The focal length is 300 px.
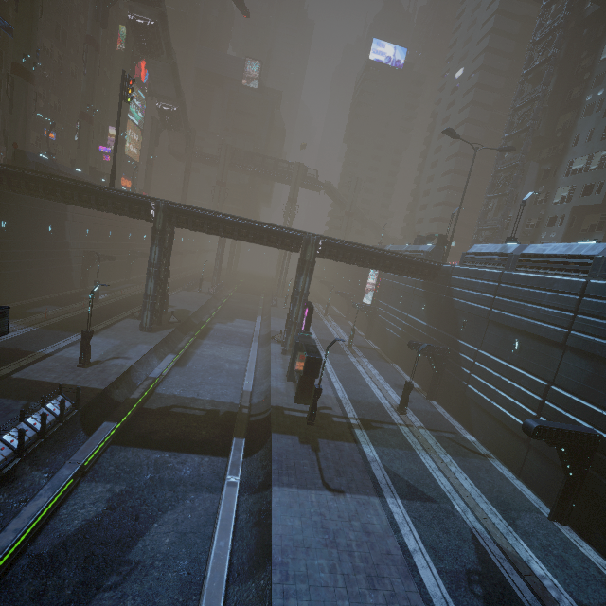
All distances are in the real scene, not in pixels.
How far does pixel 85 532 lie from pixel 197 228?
22.1m

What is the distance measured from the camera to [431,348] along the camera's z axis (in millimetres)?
25688

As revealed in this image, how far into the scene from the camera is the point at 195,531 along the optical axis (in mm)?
11727

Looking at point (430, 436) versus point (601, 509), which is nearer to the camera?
point (601, 509)

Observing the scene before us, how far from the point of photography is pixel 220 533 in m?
11.1

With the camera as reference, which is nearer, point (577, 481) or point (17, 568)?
point (17, 568)

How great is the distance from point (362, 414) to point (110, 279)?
43123 mm

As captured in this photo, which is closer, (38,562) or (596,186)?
(38,562)

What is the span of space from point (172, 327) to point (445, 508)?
27.5m

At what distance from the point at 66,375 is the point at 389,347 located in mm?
31875

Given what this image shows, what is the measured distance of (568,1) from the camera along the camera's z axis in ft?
115

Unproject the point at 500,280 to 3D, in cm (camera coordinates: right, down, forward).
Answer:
(1439, -162, 2208)

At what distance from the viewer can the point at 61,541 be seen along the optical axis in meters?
10.4

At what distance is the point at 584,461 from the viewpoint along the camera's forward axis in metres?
14.2

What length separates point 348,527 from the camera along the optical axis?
39.6 feet

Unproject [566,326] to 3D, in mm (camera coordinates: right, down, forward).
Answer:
(14442, 1270, 16594)

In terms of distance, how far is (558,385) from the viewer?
1688 cm

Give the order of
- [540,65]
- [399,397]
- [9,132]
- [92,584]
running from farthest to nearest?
1. [540,65]
2. [9,132]
3. [399,397]
4. [92,584]

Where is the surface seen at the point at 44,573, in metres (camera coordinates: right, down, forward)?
(-8.02, 8.40, 9.41)

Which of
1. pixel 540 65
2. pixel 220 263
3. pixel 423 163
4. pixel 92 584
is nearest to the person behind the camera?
pixel 92 584

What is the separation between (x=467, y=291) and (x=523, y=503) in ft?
49.2

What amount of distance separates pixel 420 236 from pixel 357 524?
38.0 metres

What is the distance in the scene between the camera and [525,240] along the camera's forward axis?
38094 mm
